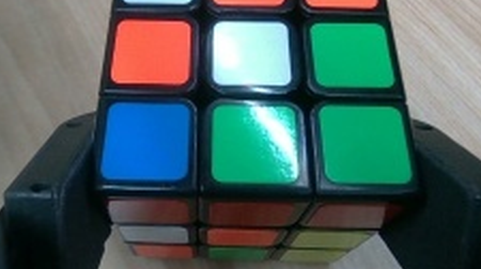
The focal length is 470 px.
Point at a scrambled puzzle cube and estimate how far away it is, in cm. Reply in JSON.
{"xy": [255, 148], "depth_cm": 7.1}
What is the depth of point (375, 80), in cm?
7.6
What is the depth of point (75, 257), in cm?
7.0
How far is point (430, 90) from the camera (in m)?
0.15
